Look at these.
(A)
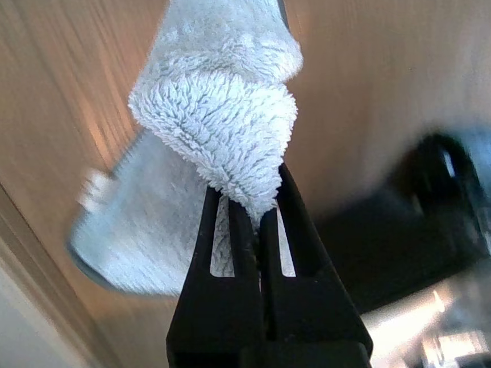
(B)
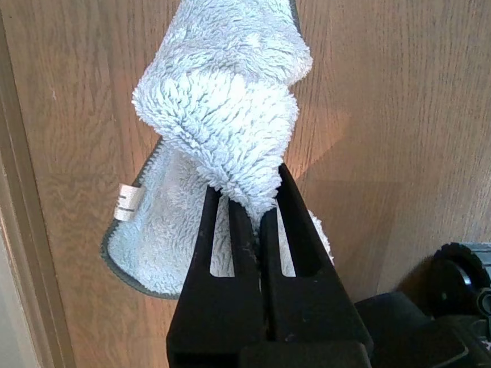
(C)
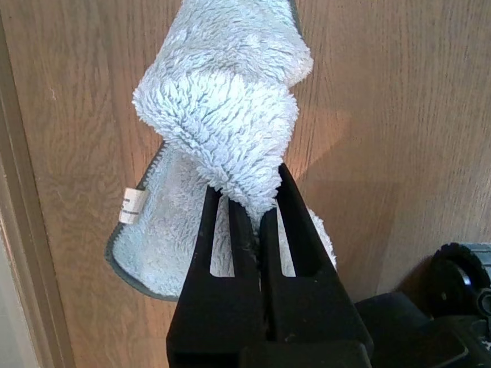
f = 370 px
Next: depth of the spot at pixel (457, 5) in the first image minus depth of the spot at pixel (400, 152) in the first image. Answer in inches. -4.8
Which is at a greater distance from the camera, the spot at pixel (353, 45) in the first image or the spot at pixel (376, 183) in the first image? spot at pixel (376, 183) in the first image
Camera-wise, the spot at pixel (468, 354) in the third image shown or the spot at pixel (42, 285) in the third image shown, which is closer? spot at pixel (468, 354) in the third image shown
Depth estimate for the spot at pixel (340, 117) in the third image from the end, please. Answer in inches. 19.3
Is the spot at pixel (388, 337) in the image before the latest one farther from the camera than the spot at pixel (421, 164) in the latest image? Nope.
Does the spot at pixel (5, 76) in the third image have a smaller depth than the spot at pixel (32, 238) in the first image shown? Yep.
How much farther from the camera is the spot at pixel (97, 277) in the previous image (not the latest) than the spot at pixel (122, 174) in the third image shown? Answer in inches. 2.9
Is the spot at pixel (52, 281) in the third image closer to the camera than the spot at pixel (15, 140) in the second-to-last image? Nope.
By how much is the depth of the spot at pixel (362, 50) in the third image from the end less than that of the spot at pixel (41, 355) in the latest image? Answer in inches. 3.3
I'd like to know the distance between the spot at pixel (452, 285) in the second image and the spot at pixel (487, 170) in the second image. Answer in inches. 6.1
